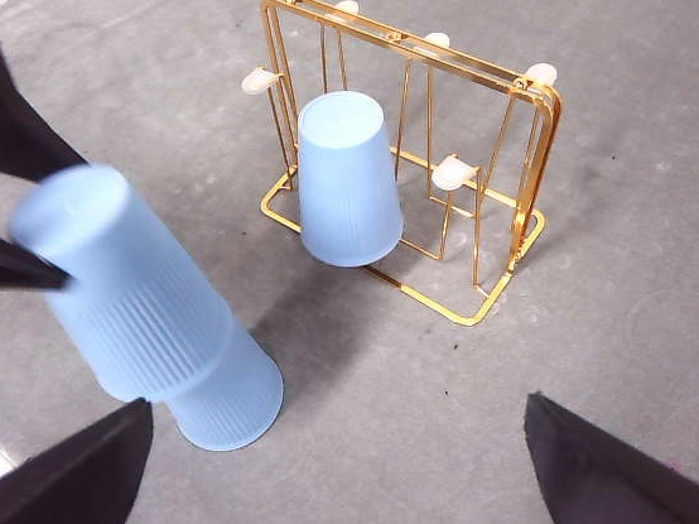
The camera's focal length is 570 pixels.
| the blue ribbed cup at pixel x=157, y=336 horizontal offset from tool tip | left: 0.09 meters |
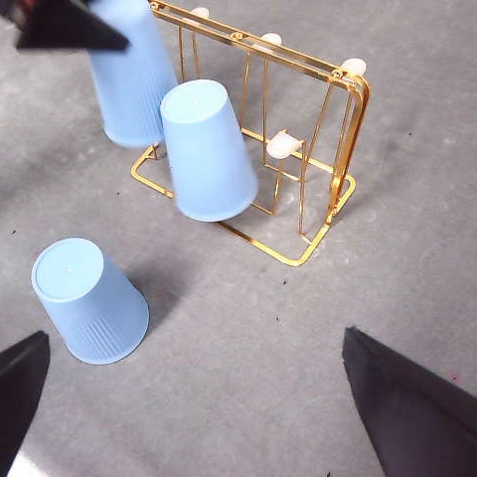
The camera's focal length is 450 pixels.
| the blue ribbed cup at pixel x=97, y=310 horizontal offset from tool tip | left: 0.08 meters |
